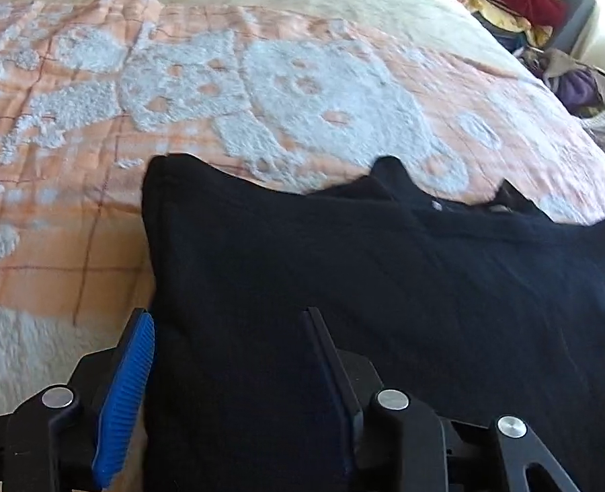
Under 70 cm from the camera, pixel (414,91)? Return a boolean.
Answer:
true
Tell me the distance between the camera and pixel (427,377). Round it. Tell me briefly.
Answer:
Maybe 18 cm.
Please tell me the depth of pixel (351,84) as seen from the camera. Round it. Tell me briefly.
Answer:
Approximately 38 cm.
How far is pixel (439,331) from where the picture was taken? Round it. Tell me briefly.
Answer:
Roughly 20 cm.
